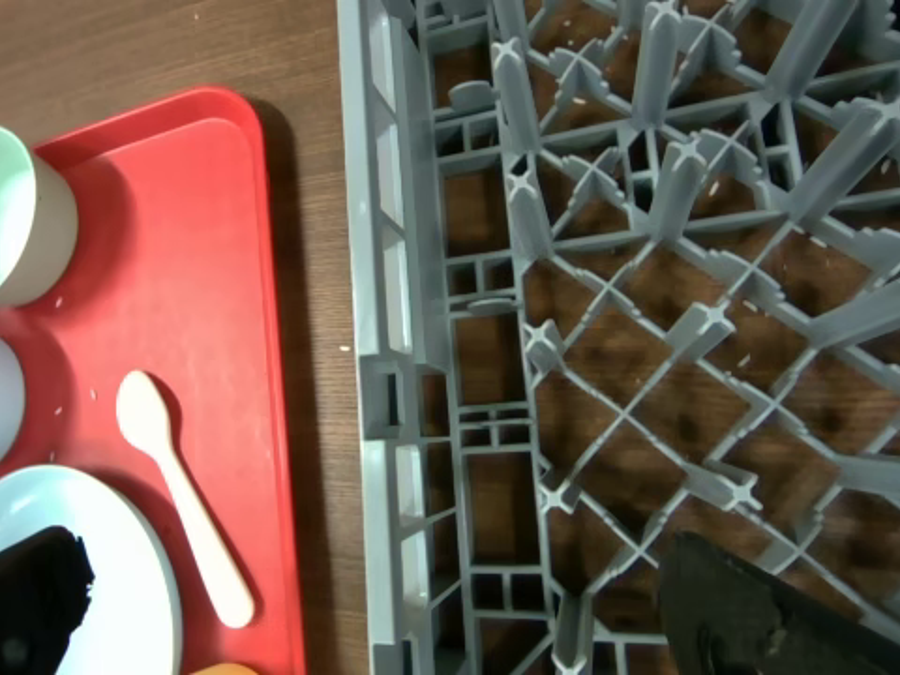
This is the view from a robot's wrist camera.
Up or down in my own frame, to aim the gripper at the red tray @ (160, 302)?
down
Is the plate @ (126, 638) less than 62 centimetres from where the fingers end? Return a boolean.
true
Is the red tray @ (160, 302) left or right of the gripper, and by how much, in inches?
left 5.0 inches
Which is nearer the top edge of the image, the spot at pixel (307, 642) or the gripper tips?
the gripper tips
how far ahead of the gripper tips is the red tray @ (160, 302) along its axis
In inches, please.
roughly 10.6 inches
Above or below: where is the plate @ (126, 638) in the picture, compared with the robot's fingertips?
below
